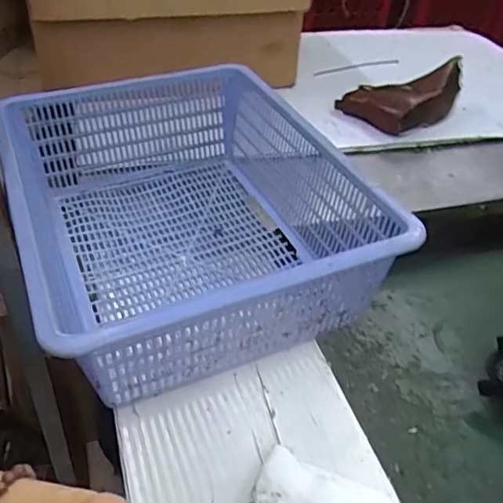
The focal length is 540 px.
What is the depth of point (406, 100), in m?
1.001
